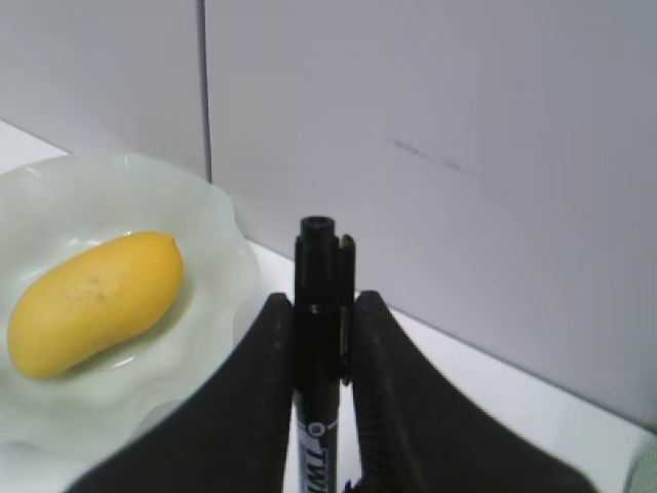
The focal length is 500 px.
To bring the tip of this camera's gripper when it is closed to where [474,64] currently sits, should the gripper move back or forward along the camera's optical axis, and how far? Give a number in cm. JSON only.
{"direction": "forward", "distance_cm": 9.6}

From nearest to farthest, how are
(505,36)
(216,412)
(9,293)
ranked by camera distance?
(216,412)
(505,36)
(9,293)

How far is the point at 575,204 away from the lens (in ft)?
0.803

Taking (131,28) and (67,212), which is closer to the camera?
(131,28)

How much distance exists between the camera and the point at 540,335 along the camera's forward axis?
32.9 cm

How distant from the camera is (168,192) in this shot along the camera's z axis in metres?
0.376

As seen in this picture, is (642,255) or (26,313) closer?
(642,255)

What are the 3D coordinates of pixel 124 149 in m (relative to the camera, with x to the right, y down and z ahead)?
(-0.158, -0.060, 0.389)

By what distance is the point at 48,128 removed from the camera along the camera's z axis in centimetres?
41.7

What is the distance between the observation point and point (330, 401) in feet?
0.386

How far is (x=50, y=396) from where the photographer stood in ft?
1.031

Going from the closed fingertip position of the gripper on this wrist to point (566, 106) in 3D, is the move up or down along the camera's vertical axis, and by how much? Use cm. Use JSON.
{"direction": "up", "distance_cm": 7.6}

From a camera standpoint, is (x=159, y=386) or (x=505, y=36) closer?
(x=505, y=36)

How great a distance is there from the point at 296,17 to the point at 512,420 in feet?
0.950

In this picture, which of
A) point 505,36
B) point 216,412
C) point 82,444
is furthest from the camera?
point 82,444

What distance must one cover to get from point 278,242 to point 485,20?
0.232 metres

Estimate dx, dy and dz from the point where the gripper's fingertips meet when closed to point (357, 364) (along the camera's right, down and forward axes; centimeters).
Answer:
(0.7, 0.3, -1.5)

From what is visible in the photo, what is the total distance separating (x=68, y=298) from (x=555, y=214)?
10.65 inches

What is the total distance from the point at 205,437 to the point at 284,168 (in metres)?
0.262

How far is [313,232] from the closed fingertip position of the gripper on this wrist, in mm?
29

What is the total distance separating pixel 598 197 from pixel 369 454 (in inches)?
7.53

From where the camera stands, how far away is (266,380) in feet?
0.270

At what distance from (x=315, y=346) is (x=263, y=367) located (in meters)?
0.027

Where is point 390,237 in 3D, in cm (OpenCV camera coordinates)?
(3.8, 0.7, 32.3)

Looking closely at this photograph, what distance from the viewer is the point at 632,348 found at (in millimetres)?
301

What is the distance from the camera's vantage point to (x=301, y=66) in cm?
25.8

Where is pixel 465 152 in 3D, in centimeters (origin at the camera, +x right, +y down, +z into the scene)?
(6.7, -3.7, 25.1)
